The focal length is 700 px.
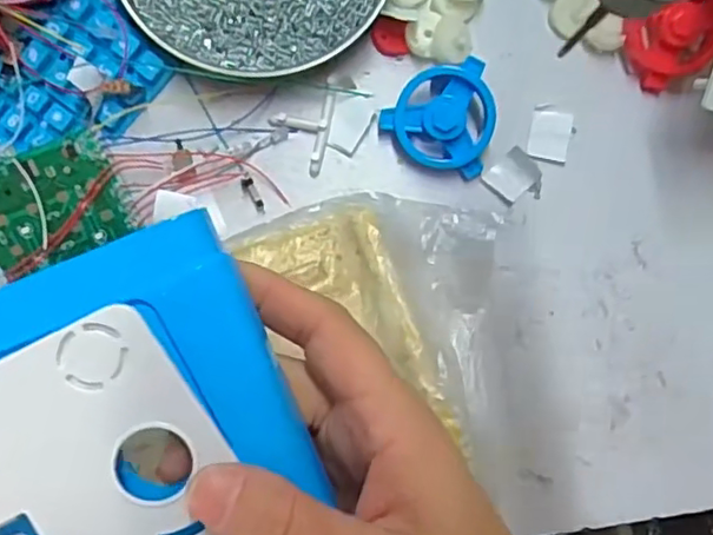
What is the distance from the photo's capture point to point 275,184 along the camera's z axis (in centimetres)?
34.2

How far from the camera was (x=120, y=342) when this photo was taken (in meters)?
0.190

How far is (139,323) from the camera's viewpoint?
0.626 ft

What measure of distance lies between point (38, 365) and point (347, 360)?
0.284ft

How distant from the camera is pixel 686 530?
33.59 inches

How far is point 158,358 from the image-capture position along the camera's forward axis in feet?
0.638

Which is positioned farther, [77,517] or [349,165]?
[349,165]

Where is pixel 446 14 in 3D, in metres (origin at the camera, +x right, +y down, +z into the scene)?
(0.045, -0.126, 0.347)

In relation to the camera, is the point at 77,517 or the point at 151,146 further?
the point at 151,146

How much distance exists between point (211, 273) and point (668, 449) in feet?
0.817

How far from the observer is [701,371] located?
34.4 centimetres

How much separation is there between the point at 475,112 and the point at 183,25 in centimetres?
14.9

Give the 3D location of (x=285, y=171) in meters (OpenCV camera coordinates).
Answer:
(-0.035, -0.047, 0.343)

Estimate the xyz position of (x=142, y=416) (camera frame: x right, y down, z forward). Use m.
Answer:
(-0.060, 0.041, 0.194)

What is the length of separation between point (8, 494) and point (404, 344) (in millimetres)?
160

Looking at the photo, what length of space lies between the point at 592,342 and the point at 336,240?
136 millimetres

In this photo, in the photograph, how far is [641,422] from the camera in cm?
33.7

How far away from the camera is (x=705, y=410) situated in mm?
339

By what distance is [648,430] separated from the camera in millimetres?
339

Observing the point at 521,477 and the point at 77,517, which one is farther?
the point at 521,477

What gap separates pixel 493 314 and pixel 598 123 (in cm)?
11.3
